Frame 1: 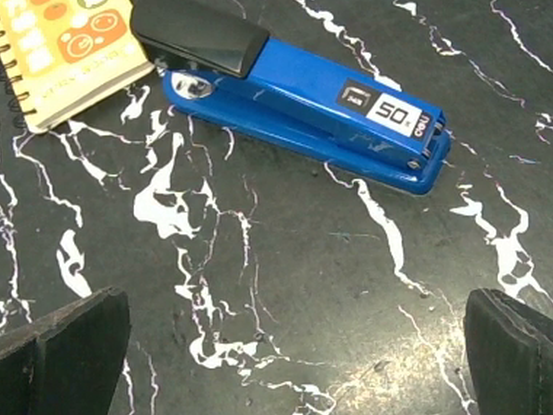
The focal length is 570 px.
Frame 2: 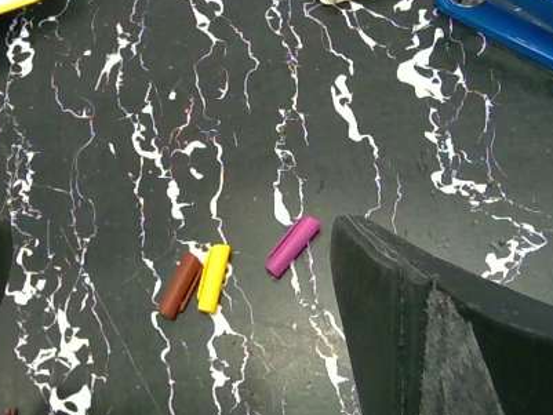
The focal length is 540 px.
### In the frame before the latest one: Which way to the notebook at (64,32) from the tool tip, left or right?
Left.

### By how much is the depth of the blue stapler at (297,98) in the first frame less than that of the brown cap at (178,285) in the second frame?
94 mm.

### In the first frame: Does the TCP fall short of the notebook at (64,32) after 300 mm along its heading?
No.

